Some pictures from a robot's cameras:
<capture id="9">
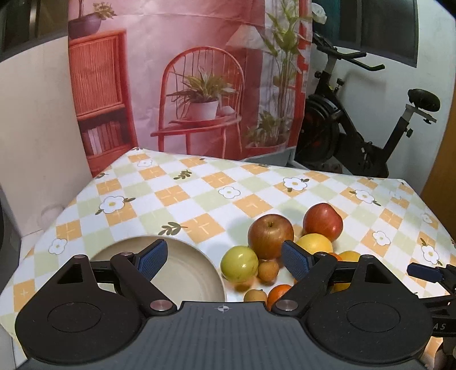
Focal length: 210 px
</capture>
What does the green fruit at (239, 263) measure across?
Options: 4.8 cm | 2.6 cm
4.8 cm

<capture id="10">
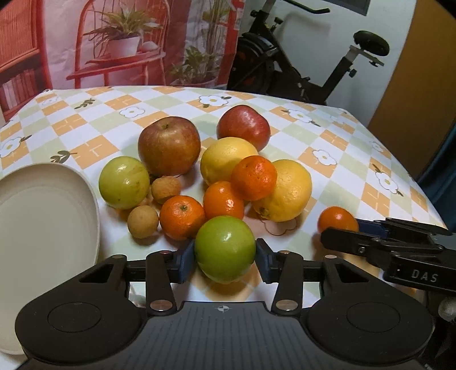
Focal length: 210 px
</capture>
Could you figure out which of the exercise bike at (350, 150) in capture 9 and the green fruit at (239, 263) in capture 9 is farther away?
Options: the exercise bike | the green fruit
the exercise bike

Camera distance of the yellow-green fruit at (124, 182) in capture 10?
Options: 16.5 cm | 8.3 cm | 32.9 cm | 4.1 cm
16.5 cm

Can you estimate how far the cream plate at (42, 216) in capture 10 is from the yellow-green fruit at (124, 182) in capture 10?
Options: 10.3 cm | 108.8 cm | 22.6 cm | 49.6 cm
10.3 cm

